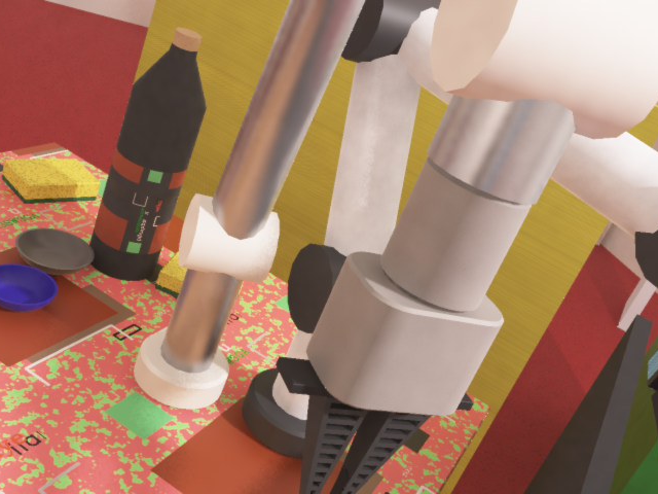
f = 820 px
Depth of the bowl seen at (53, 250) from the viewer in centimetres? Return JSON.
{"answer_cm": 100.9}
In this picture, how far from the camera is the sponge seen at (49, 180) in centimetres? Return JSON.
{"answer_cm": 110.6}
Camera-to-point (199, 448) range in centimetres? Return JSON.
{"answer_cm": 80.8}
Can you tell how much farther the camera is from point (88, 212) than from the bottle seen at (150, 163) in centimetres? Return JSON.
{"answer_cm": 18.6}
Find the real distance, not the image one, between point (631, 491) and the bowl seen at (53, 250). I need it in centimetres. Return JSON.
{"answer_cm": 111.0}
What is the distance between the camera and point (631, 491) in centimetres? Return JSON.
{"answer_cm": 149.6}
From where the camera stands, is point (173, 232) or point (629, 172) closer? Return JSON.
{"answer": "point (629, 172)"}
